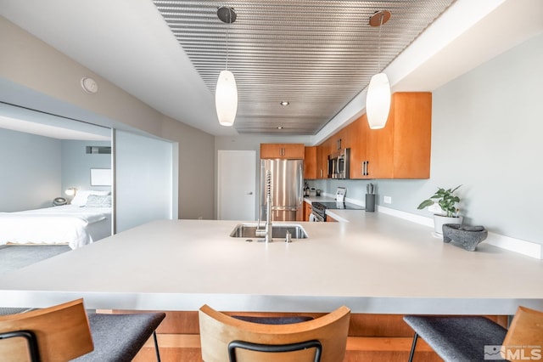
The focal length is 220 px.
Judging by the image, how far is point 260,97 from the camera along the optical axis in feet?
9.02

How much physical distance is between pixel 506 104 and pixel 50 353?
7.87 feet

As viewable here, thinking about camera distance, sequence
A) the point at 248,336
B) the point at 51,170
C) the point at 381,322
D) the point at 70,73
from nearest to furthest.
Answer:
the point at 248,336 → the point at 381,322 → the point at 70,73 → the point at 51,170

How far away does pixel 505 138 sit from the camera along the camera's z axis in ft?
4.50

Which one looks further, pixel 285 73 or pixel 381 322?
pixel 285 73

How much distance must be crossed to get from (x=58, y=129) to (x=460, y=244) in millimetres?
6834

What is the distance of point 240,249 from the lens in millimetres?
1283

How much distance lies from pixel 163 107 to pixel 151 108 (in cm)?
20

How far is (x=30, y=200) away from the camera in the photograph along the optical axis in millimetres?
4996

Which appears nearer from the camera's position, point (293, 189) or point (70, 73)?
point (70, 73)

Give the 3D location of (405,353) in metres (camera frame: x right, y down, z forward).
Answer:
(0.69, 0.88, 1.13)

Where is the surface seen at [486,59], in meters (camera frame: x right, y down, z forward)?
(1.43, -0.81, 1.47)

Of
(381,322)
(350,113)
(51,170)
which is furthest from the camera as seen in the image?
(51,170)

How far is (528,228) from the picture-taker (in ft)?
4.10

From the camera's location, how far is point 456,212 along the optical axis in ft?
5.41

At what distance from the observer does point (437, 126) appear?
193 cm

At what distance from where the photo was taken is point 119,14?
1373 mm

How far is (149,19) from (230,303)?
5.63 ft

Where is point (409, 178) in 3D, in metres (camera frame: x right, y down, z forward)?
(1.34, -0.02, 2.14)

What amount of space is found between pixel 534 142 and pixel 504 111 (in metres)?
0.27

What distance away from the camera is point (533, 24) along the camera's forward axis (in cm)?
112

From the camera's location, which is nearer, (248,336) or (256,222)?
(248,336)

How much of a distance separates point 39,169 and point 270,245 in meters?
6.81
